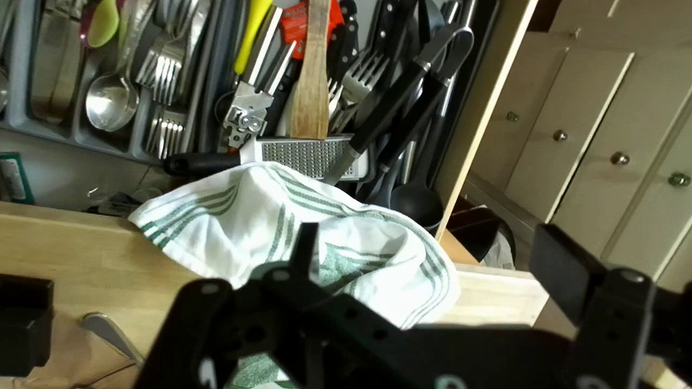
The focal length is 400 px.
Estimate the distance between the camera and the can opener at pixel x=247, y=113. (Unit: centimetres) Round it.
Answer: Approximately 50 cm.
Estimate the distance between the camera and the wooden utensil at pixel x=310, y=81. (Unit: centimetres) Round it.
Answer: Approximately 50 cm.
Estimate the distance between the camera and the grater at pixel x=308, y=156. (Unit: centimetres) Round it.
Answer: Approximately 54 cm.
Estimate the distance between the camera and the large spoon at pixel x=112, y=103. (Unit: centimetres) Round it.
Answer: Approximately 47 cm.
Estimate the distance between the camera and the grey tray at pixel x=76, y=138. (Unit: centimetres) Round it.
Answer: Approximately 47 cm.
Estimate the distance between the camera and the spot at x=78, y=17. (Unit: centimetres) Round it.
Answer: Approximately 44 cm.
